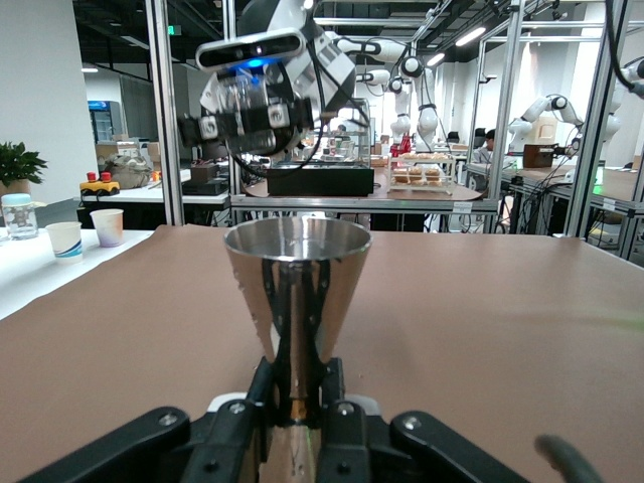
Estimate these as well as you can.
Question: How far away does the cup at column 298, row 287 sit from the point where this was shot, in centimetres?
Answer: 10.5 cm

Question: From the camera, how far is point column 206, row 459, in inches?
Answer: 3.5 in

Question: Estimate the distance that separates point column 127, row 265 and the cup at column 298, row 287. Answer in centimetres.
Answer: 84.8 cm

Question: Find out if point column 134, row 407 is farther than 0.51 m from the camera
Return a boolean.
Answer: False

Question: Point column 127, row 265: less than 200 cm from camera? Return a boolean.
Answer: True

